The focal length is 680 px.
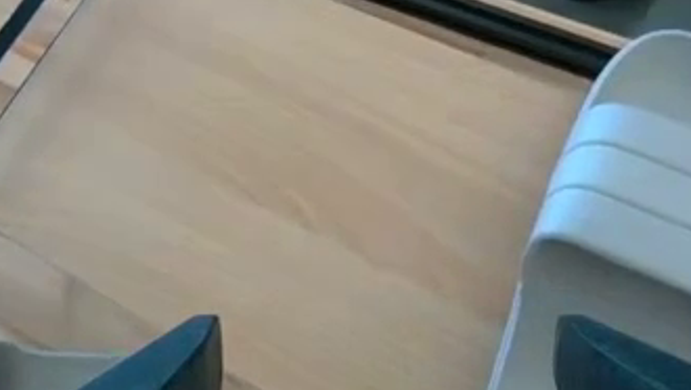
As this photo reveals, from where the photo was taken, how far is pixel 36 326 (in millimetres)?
496

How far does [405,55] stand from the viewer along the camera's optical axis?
36.3 centimetres

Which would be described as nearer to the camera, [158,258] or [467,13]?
[158,258]

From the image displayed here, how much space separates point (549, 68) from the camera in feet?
1.677

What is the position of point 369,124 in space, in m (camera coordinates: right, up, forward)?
(0.012, 0.035, 0.351)

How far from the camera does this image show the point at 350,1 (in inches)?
22.15

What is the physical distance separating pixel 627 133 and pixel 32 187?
295mm

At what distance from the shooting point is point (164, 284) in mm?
334

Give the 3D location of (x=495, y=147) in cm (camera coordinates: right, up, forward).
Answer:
(7.3, 2.3, 33.7)

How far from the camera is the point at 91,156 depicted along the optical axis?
1.203 feet

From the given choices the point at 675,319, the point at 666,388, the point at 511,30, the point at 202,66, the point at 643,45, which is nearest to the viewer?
the point at 666,388

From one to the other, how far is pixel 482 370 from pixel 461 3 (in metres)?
0.328

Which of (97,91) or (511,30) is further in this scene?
(511,30)

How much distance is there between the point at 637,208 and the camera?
25.5 cm

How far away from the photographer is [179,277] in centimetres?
33.4

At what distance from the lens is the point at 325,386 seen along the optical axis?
306 millimetres

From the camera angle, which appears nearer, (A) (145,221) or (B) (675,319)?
(B) (675,319)

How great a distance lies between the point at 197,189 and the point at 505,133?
0.157m

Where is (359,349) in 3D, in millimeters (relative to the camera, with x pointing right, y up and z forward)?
(6, -70, 310)

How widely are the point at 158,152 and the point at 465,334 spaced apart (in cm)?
18.4

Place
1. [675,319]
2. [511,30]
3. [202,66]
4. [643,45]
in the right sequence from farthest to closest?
[511,30]
[202,66]
[643,45]
[675,319]

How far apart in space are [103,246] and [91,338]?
17.2 centimetres

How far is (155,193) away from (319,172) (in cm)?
8.5
